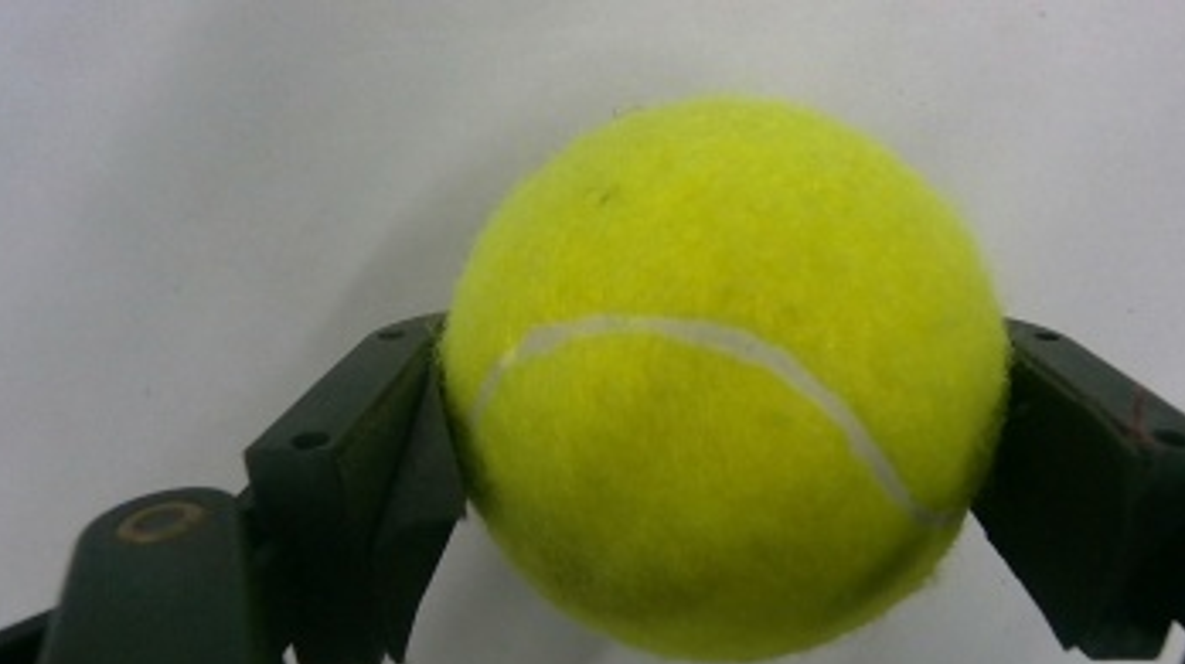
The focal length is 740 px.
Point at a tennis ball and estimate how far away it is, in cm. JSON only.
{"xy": [723, 349], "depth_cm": 7.2}
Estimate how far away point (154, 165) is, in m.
0.11
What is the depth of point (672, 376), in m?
0.07
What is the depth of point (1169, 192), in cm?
13.5
